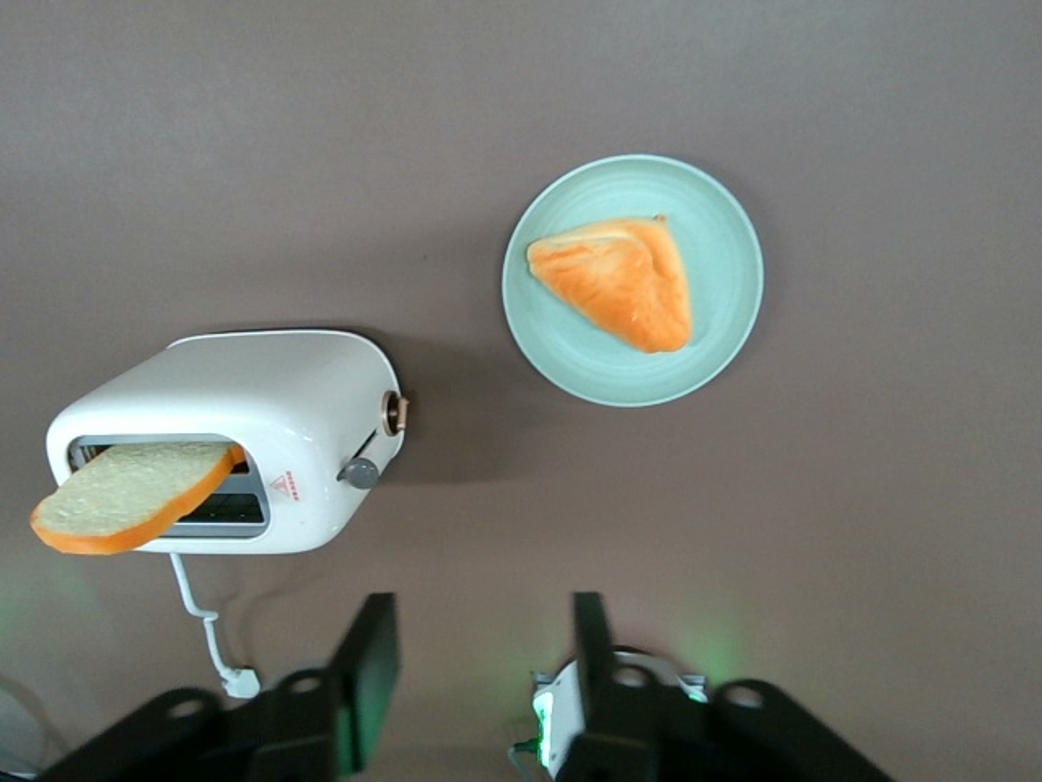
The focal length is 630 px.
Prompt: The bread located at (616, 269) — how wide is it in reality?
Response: 93 mm

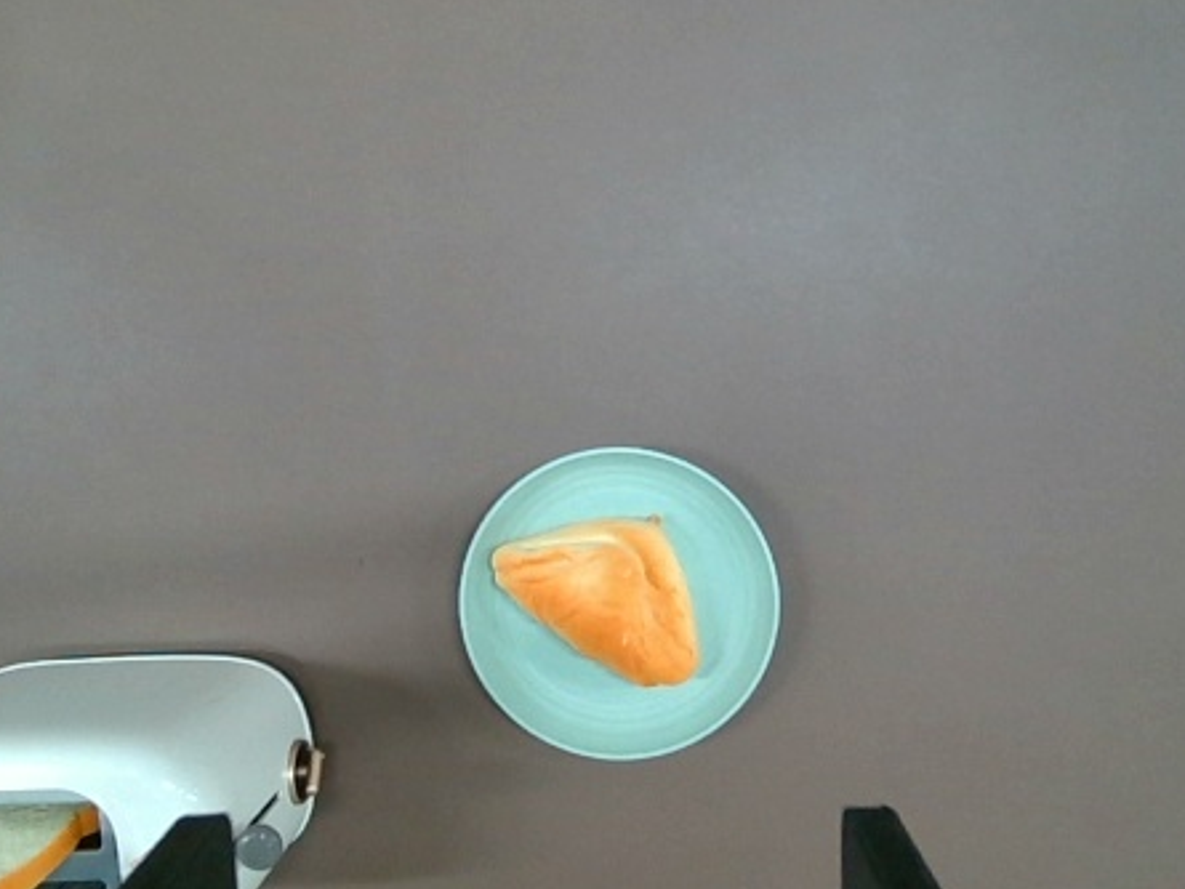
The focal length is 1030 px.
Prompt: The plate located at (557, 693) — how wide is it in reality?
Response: 202 mm

